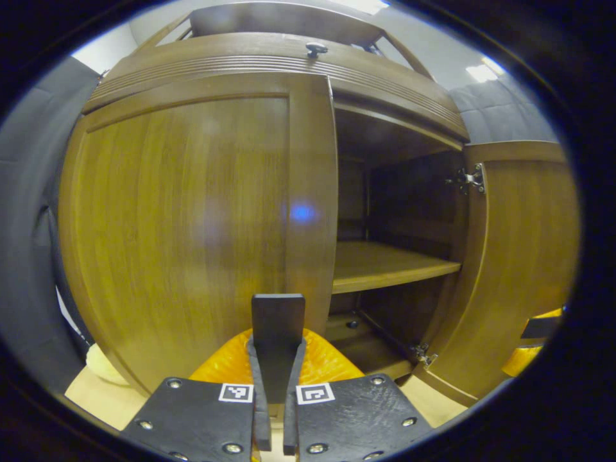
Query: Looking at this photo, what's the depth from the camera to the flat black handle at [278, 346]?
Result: 9.7 cm
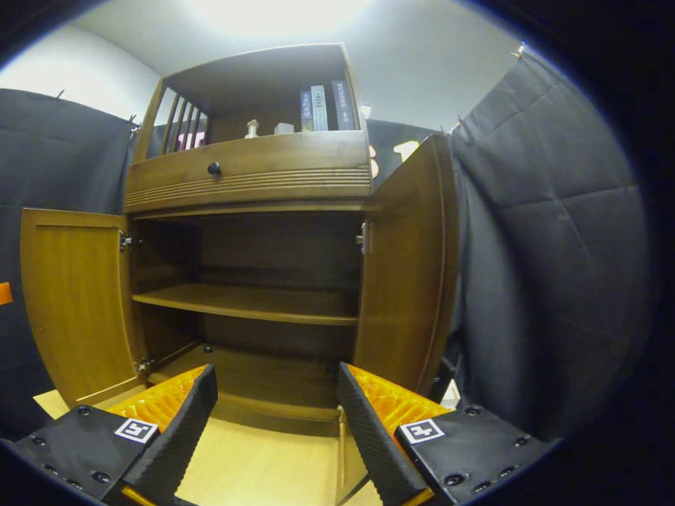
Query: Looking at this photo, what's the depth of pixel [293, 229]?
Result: 73.2 cm
